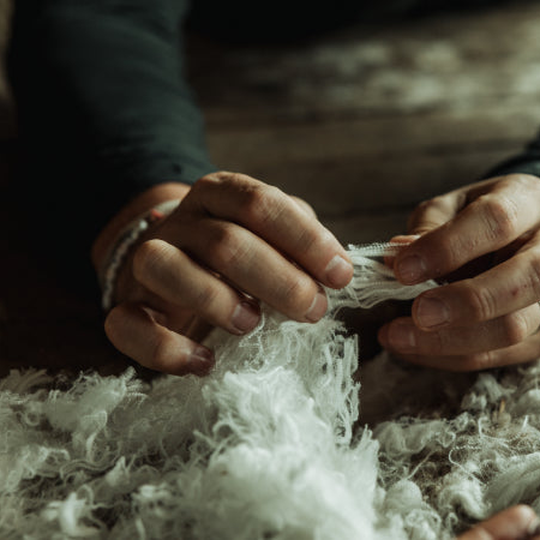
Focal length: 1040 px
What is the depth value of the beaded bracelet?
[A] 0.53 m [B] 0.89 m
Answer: A
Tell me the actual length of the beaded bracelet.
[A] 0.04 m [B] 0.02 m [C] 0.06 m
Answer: C
